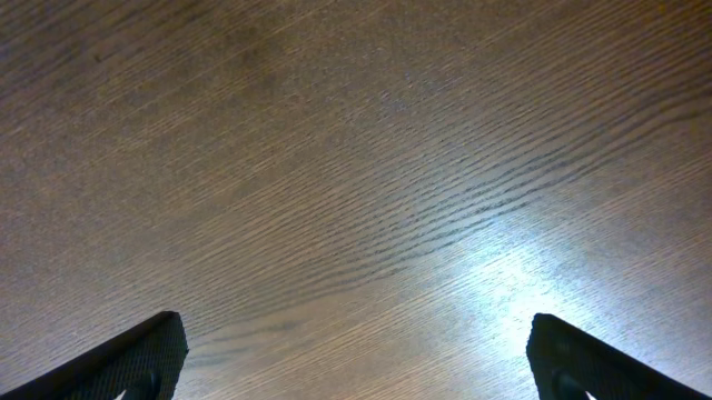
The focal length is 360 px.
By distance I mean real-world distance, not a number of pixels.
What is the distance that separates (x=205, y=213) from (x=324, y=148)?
0.246 ft

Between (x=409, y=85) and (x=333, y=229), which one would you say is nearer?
(x=409, y=85)

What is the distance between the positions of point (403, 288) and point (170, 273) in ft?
0.45

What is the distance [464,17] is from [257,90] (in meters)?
0.11

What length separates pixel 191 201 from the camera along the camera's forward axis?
19.6 cm

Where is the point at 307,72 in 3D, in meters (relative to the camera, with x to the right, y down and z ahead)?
(-0.023, -0.063, 0.182)

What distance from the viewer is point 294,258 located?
21.1 cm

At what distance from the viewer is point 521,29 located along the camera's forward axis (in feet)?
0.60

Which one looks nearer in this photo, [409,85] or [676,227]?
[409,85]

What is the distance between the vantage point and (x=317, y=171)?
0.20 meters

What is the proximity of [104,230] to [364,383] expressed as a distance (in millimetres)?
186

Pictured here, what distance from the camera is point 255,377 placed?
0.23m

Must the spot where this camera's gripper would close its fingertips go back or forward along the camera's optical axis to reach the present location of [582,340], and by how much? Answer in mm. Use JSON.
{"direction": "back", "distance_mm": 21}

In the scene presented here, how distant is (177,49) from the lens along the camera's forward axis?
0.569 ft

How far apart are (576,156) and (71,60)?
269 mm

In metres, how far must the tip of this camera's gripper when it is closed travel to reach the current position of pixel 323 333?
0.14

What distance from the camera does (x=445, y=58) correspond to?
18.5 cm

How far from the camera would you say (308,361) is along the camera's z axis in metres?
0.23

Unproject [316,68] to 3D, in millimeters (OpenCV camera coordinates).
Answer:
(-18, -66, 181)

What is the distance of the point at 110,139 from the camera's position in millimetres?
183

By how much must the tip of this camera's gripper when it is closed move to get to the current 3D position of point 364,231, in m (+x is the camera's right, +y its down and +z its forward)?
(0.007, -0.016, 0.115)

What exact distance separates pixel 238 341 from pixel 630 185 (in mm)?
258

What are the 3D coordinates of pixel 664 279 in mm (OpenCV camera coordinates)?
(207, 54, 237)

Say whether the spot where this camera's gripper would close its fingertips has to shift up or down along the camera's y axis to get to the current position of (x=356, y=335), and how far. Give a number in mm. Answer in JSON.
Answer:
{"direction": "down", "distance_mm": 52}
